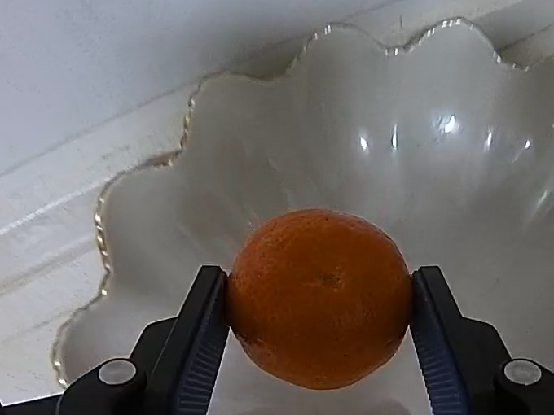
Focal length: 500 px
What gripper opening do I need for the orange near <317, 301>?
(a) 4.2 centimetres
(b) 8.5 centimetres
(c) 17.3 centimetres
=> a
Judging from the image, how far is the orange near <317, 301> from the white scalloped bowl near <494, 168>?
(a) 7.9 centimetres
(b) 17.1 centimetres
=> b
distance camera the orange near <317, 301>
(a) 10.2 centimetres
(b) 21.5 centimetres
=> a
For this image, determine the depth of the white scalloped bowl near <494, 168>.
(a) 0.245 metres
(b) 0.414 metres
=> a
